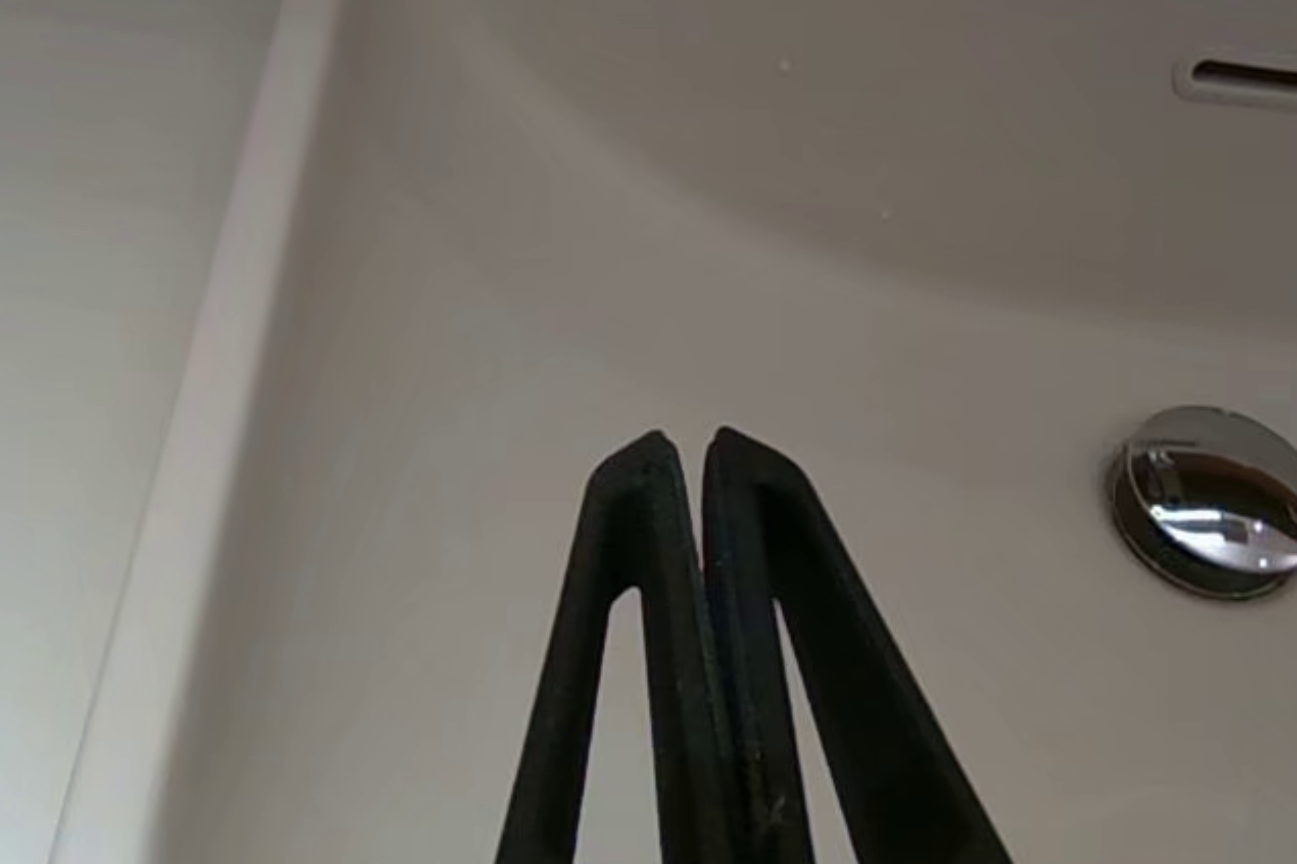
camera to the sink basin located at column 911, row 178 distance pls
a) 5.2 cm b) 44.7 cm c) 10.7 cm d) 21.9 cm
b
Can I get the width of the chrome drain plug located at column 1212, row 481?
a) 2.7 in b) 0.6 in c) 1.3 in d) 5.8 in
a
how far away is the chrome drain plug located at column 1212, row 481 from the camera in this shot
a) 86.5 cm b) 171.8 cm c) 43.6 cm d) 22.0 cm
c
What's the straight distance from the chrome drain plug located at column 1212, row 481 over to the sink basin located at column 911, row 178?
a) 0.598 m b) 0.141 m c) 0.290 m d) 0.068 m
b
